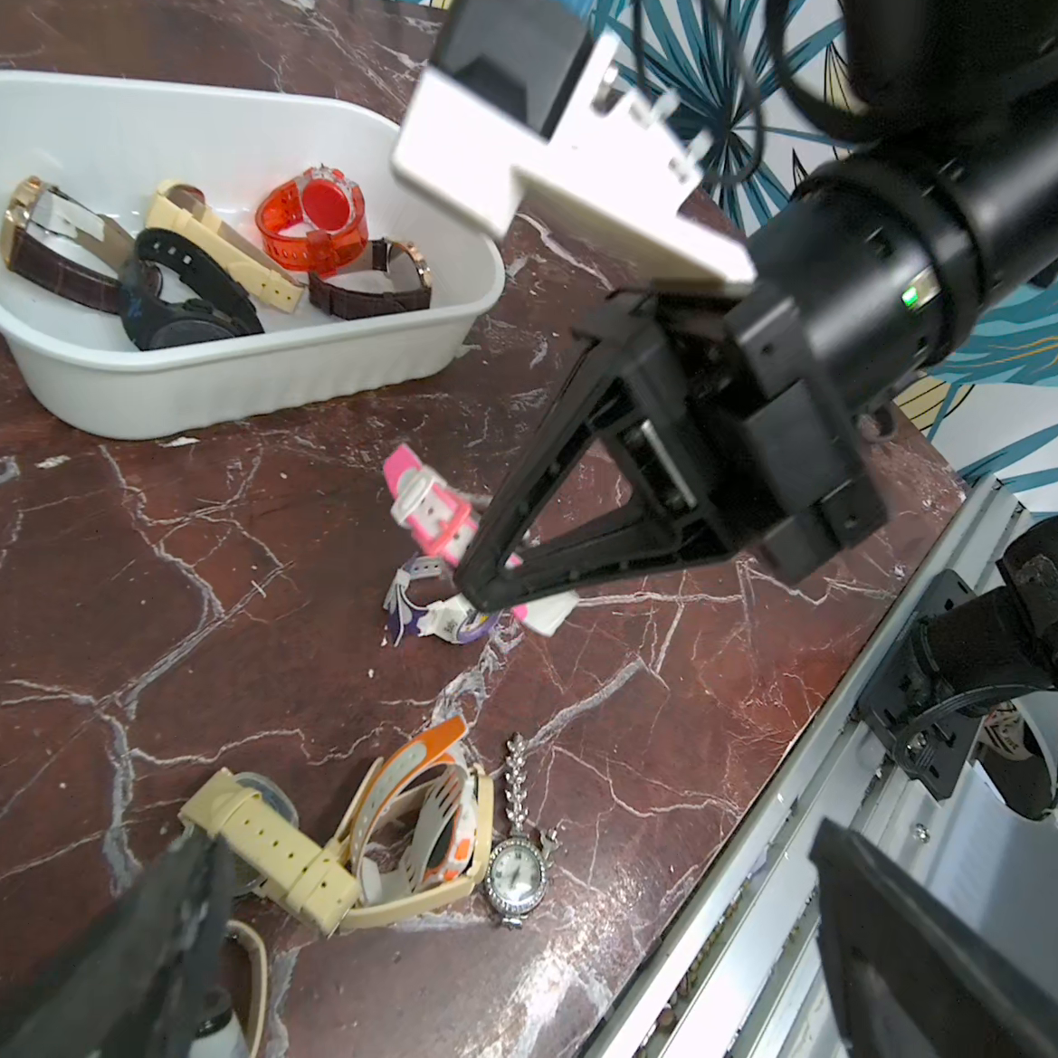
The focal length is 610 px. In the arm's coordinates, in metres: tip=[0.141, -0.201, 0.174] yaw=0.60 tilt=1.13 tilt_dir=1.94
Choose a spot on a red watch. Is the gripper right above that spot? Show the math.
Red watch: pixel (319, 200)
Where the gripper would land: (349, 907)
Offset right in the picture ≈ -0.070 m
Offset up in the picture ≈ 0.344 m
Picture right, in the arm's axes = (cos(yaw), sin(yaw)) = (cos(0.60), sin(0.60)) = (0.825, 0.565)
Picture up, in the arm's axes = (-sin(yaw), cos(yaw)) = (-0.565, 0.825)
Move = offset right × picture right + offset up × picture up = -0.070 × (0.825, 0.565) + 0.344 × (-0.565, 0.825) = (-0.252, 0.244) m
New position = tip + move = (0.141, -0.201) + (-0.252, 0.244) = (-0.111, 0.043) m
Length of the move = √((-0.252)² + 0.244²) = 0.351 m
Lined up (within 0.02 m)? 0.351 ≥ 0.02, so no
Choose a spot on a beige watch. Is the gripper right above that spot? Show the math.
Beige watch: pixel (180, 211)
Where the gripper would land: (349, 907)
Offset right in the picture ≈ -0.127 m
Offset up in the picture ≈ 0.280 m
Picture right, in the arm's axes = (cos(yaw), sin(yaw)) = (cos(0.60), sin(0.60)) = (0.825, 0.565)
Picture up, in the arm's axes = (-sin(yaw), cos(yaw)) = (-0.565, 0.825)
Move = offset right × picture right + offset up × picture up = -0.127 × (0.825, 0.565) + 0.280 × (-0.565, 0.825) = (-0.263, 0.159) m
New position = tip + move = (0.141, -0.201) + (-0.263, 0.159) = (-0.122, -0.042) m
Length of the move = √((-0.263)² + 0.159²) = 0.307 m
Lined up (within 0.02 m)? 0.307 ≥ 0.02, so no
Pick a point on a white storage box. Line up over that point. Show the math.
White storage box: pixel (108, 136)
Where the gripper would land: (349, 907)
Offset right in the picture ≈ -0.168 m
Offset up in the picture ≈ 0.305 m
Picture right, in the arm's axes = (cos(yaw), sin(yaw)) = (cos(0.60), sin(0.60)) = (0.825, 0.565)
Picture up, in the arm's axes = (-sin(yaw), cos(yaw)) = (-0.565, 0.825)
Move = offset right × picture right + offset up × picture up = -0.168 × (0.825, 0.565) + 0.305 × (-0.565, 0.825) = (-0.311, 0.157) m
New position = tip + move = (0.141, -0.201) + (-0.311, 0.157) = (-0.170, -0.044) m
Length of the move = √((-0.311)² + 0.157²) = 0.348 m
Already lined up (within 0.02 m)? 0.348 ≥ 0.02, so no
